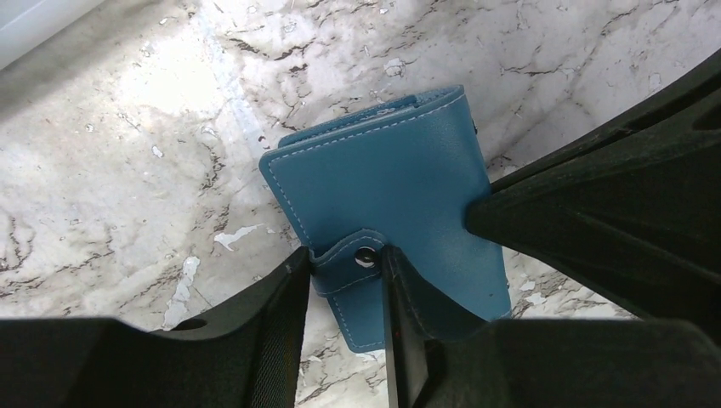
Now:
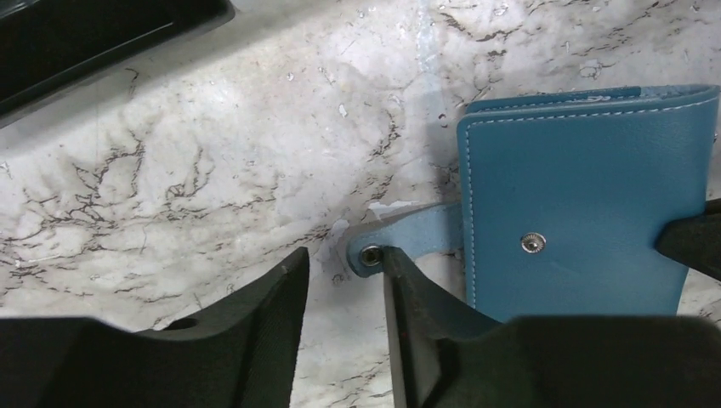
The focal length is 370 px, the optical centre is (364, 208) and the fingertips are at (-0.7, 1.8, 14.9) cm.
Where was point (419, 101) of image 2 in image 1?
[234, 128]
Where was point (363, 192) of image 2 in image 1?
[204, 226]
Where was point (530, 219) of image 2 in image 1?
[357, 233]
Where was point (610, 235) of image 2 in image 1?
[431, 228]
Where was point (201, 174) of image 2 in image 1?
[22, 244]
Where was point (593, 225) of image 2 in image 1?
[412, 222]
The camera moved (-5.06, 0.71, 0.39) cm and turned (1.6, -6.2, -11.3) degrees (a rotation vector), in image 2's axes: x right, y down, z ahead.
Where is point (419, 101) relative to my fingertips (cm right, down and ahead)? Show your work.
Same point in image 1: (234, 128)
Lens distortion: small
Corrected for the turn = (234, 128) rotated by (-1.6, 6.2, 11.3) degrees = (294, 122)
Disparity in x = 294 - 419 = -125 px
Pixels from centre = 294 - 364 = -70 px
Depth = (focal length · move right - pixels from centre · move ahead) / disparity = (370 · (-5.06) - (-70) · 0.39) / (-125) = (-1872.2 - (-27.3)) / (-125) = -1844.9 / (-125) = 14.8 cm
Right of the camera = (x - centre x) · depth / focal length = (419 - 364) · 14.8 / 370 = 2.2 cm
Down from the camera = (y - centre y) · depth / focal length = (101 - 208) · 14.8 / 370 = -4.3 cm
From the fingertips = (right, down, depth) - fingertips = (2.2, -4.3, 14.8) - (-0.7, 1.8, 14.9) = (2.9, -6.1, -0.1) cm
Would the fingertips close on that exact spot? no
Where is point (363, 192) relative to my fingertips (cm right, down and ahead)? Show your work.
Same point in image 1: (204, 226)
Lens distortion: small
Corrected for the turn = (204, 226) rotated by (-1.6, 6.2, 11.3) degrees = (248, 209)
Disparity in x = 248 - 363 = -115 px
Pixels from centre = 248 - 364 = -116 px
Depth = (focal length · move right - pixels from centre · move ahead) / disparity = (370 · (-5.06) - (-116) · 0.39) / (-115) = (-1872.2 - (-45.24)) / (-115) = -1826.96 / (-115) = 15.9 cm
Right of the camera = (x - centre x) · depth / focal length = (363 - 364) · 15.9 / 370 = 0.0 cm
Down from the camera = (y - centre y) · depth / focal length = (192 - 208) · 15.9 / 370 = -0.7 cm
From the fingertips = (right, down, depth) - fingertips = (0.0, -0.7, 15.9) - (-0.7, 1.8, 14.9) = (0.7, -2.5, 1.0) cm
Would the fingertips close on that exact spot? no
